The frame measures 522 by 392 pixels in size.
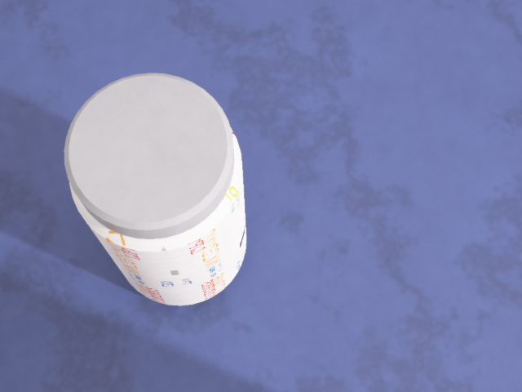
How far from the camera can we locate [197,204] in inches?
10.12

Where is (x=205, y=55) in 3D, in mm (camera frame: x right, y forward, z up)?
(-29, 414, 74)

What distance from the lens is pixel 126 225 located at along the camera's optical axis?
25.6 cm

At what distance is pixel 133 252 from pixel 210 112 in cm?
5.7

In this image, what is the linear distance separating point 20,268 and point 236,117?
0.129 meters

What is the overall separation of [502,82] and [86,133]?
0.237 meters

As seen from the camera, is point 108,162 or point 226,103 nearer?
point 108,162

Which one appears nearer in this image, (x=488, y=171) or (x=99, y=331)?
(x=99, y=331)

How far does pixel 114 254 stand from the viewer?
0.298m

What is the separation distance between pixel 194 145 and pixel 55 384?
0.516ft

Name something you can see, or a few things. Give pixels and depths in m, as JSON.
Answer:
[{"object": "jar", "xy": [161, 185], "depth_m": 0.259}]

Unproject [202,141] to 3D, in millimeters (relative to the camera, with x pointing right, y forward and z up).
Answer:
(-20, 264, 18)

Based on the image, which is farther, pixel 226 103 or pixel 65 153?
pixel 226 103

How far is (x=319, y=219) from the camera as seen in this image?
1.262 ft

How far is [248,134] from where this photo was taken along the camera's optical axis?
0.399m

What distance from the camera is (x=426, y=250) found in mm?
380

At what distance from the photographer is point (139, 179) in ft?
0.852

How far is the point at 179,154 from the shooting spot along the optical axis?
0.861 ft
